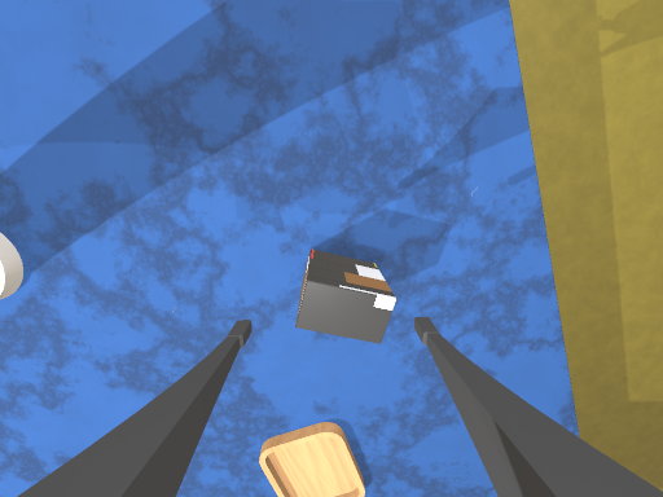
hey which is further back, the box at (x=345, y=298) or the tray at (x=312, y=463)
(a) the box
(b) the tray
(b) the tray
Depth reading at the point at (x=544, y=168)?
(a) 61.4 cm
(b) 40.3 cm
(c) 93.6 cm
(c) 93.6 cm
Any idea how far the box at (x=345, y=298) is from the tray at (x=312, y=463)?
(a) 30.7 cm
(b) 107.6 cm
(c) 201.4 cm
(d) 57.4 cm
(a) 30.7 cm
